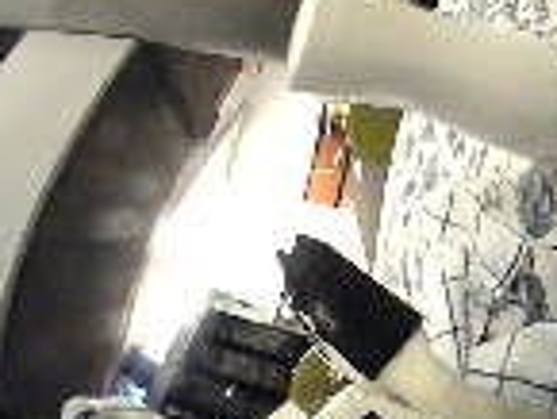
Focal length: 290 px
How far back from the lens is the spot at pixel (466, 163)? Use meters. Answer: Its depth is about 0.413 meters.
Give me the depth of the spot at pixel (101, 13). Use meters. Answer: It's 1.634 meters away.
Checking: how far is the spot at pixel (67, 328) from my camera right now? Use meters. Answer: Approximately 2.086 meters.
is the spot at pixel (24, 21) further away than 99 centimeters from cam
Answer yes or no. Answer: yes
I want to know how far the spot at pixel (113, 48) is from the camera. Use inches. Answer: The spot at pixel (113, 48) sits about 69.1 inches away.
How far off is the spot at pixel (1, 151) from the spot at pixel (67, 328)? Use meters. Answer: About 1.492 meters.
